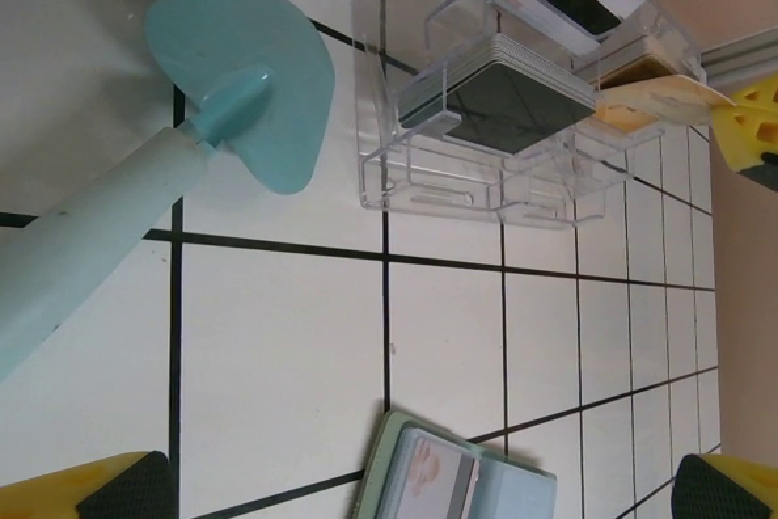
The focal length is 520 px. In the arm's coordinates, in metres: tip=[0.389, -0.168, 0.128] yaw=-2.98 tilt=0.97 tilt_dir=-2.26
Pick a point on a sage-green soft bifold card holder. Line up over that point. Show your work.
Sage-green soft bifold card holder: pixel (452, 518)
Spot straight below the gripper: (161, 416)
Gap right in the picture ≈ 0.143 m
Gap up in the picture ≈ -0.063 m
Picture right, in the arm's axes = (cos(yaw), sin(yaw)) = (cos(-2.98), sin(-2.98)) = (-0.987, -0.161)
Picture up, in the arm's axes = (-sin(yaw), cos(yaw)) = (0.161, -0.987)
Move = gap right × picture right + gap up × picture up = 0.143 × (-0.987, -0.161) + (-0.063) × (0.161, -0.987) = (-0.151, 0.039) m
Target = tip + move = (0.389, -0.168) + (-0.151, 0.039) = (0.238, -0.129) m
Length of the move = √((-0.151)² + 0.039²) = 0.156 m
Lined up before the move (within 0.02 m)? 0.156 ≥ 0.02, so no
